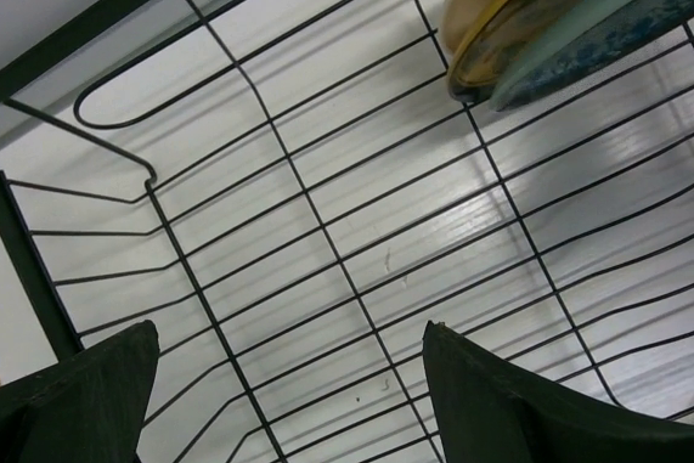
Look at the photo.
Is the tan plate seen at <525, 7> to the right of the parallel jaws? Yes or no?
yes

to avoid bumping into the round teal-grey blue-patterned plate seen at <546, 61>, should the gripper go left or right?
left

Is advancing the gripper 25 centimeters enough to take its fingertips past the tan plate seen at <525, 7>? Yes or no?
yes

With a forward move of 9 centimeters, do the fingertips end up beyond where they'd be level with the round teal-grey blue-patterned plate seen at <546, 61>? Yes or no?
no

